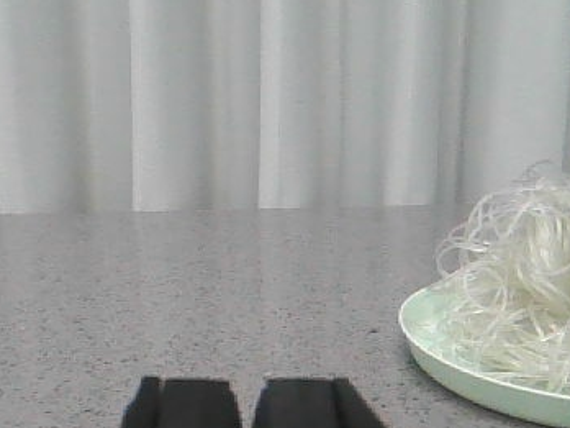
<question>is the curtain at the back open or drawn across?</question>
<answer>drawn across</answer>
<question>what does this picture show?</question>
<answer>a pale green plate piled with thin whitish strands sits on a speckled grey surface in front of a light curtain, with dark gripper tips at the bottom edge.</answer>
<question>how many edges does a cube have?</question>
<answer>twelve</answer>
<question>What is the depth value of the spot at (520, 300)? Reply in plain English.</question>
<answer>Approximately 39.8 centimetres.</answer>
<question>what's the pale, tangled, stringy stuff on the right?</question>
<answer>a pile of thin, translucent noodle-like strands</answer>
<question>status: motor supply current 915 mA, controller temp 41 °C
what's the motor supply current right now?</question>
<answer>the motor supply current is 915 mA.</answer>
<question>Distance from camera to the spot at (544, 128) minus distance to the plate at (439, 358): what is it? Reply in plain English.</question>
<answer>By about 42.5 centimetres.</answer>
